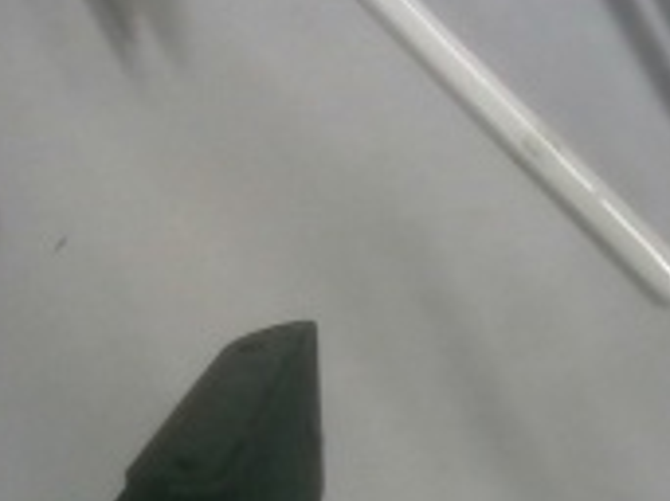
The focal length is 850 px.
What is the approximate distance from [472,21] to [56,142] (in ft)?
0.330

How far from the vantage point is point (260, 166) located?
0.202m

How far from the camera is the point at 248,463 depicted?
0.237 feet

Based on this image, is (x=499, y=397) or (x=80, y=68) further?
(x=80, y=68)

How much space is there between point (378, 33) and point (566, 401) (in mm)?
98

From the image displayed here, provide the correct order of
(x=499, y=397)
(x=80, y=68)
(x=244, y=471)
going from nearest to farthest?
(x=244, y=471) → (x=499, y=397) → (x=80, y=68)

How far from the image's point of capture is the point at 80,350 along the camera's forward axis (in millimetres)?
191

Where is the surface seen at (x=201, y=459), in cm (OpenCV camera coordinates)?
(-1.1, 1.7, 7.1)

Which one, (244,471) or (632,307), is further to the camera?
(632,307)

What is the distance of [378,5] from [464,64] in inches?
0.99

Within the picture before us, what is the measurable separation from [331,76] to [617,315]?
0.288ft

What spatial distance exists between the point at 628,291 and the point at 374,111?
2.90 inches

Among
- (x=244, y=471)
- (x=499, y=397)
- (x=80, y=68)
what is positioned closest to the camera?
(x=244, y=471)

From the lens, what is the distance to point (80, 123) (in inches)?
8.04

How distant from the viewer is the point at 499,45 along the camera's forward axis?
21.0 centimetres

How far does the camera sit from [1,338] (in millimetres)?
191

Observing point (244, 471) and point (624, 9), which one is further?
point (624, 9)

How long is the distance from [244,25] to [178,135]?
0.103 feet

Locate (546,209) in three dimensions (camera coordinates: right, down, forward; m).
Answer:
(0.050, -0.010, 0.199)

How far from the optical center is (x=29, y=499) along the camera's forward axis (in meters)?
0.183

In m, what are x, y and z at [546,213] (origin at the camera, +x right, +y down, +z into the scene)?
(0.050, -0.009, 0.199)

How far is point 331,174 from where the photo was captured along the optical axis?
20.1cm

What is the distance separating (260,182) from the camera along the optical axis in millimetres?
201
